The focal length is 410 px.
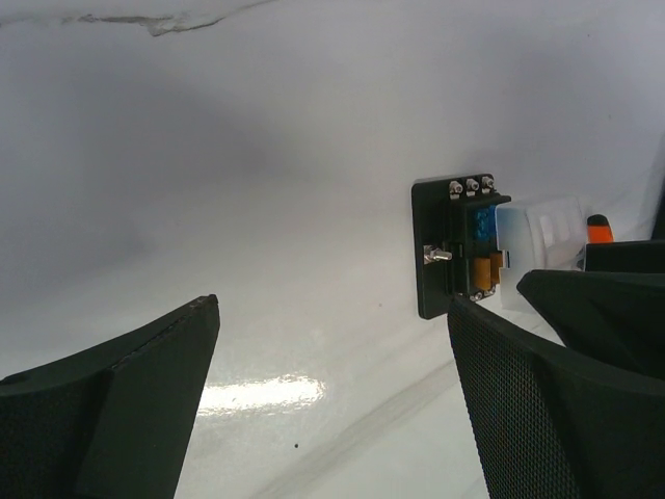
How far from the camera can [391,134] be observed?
0.230 metres

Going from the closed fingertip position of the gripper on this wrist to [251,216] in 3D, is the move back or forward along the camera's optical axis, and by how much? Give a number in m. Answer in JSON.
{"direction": "forward", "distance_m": 0.043}

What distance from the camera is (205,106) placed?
176 millimetres

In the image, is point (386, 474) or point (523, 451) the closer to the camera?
point (523, 451)

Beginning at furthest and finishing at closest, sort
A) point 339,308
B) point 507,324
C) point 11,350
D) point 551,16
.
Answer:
point 551,16, point 339,308, point 11,350, point 507,324

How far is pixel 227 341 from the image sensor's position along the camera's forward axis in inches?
7.62

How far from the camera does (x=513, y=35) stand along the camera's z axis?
0.273 metres

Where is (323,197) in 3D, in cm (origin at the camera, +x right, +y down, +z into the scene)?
(-0.5, -2.8, 21.2)

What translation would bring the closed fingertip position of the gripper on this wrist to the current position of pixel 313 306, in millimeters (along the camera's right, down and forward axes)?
(-4, 11, 67)

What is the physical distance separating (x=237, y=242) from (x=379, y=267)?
8.7 cm

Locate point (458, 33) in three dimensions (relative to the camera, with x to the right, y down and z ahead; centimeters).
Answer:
(7.7, -13.3, 24.7)

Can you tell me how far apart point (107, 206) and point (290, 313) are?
9.7 centimetres

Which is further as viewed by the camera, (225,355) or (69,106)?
(225,355)

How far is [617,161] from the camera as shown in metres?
0.367

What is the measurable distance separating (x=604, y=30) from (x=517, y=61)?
0.390 ft

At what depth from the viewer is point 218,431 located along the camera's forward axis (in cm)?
19.6

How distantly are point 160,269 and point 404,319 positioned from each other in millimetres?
146

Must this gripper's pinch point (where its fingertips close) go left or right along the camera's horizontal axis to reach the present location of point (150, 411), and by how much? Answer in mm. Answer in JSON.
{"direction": "left", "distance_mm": 38}

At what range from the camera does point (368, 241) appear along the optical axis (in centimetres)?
23.1

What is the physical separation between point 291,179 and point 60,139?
0.096 meters

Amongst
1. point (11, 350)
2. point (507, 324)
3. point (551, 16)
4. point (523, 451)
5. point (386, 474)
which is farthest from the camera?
point (551, 16)

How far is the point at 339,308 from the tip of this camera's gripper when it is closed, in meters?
0.078

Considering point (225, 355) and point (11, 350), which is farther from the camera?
point (225, 355)

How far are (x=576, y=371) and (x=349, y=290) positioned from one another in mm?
154

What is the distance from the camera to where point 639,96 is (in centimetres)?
37.4

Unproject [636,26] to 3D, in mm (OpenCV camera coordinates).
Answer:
(268, -198, 356)

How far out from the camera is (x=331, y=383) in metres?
0.229
